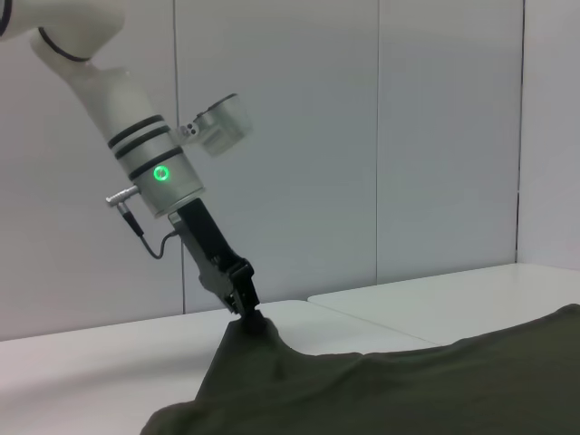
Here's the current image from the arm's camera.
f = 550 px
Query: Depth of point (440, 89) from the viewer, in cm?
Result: about 111.4 cm
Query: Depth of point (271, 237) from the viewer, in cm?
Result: about 93.5 cm
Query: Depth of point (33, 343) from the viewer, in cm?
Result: about 71.0 cm
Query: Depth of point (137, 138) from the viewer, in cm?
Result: about 53.9 cm
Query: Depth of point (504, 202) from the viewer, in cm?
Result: about 124.4 cm
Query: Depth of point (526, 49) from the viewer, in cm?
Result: about 122.5 cm
